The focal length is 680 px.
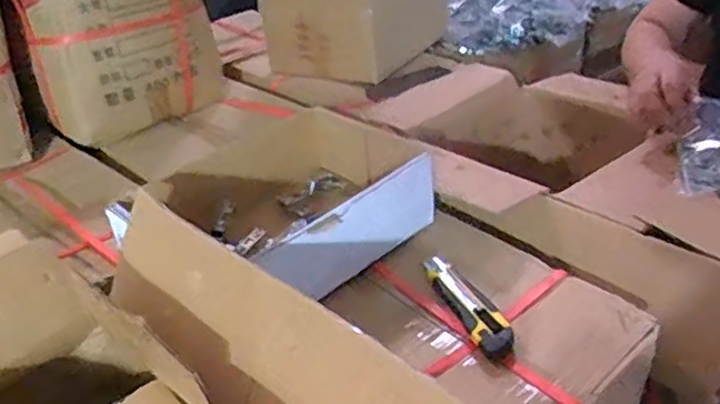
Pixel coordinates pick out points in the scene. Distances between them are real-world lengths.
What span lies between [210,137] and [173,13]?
0.683 ft

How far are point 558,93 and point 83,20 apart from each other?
0.758 metres

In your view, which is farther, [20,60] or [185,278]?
[20,60]

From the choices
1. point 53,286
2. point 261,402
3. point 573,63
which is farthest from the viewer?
point 573,63

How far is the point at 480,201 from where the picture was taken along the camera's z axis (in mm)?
859

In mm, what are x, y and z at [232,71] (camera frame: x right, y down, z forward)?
(-257, -264, 1370)

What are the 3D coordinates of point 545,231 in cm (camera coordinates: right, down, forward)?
(21.4, 3.4, 78.5)

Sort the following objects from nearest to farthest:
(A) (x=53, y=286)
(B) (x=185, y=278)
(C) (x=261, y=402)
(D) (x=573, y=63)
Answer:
(C) (x=261, y=402) → (B) (x=185, y=278) → (A) (x=53, y=286) → (D) (x=573, y=63)

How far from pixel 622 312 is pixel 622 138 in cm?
44.1

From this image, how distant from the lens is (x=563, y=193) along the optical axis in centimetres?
80.5

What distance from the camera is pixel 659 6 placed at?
1.069 m

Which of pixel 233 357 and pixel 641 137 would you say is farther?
pixel 641 137

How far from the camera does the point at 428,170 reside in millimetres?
777

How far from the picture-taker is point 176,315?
2.045 feet

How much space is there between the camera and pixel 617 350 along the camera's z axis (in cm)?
63.3

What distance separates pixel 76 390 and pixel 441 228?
45.8cm

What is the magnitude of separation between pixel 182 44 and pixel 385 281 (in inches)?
24.39

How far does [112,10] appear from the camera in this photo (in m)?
1.050

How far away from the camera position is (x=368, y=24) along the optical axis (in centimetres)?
114.9

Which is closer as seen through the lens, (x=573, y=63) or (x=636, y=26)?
(x=636, y=26)

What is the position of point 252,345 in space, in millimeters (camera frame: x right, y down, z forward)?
(-88, 119, 560)

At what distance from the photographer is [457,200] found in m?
0.828

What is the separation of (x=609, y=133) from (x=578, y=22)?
707 mm
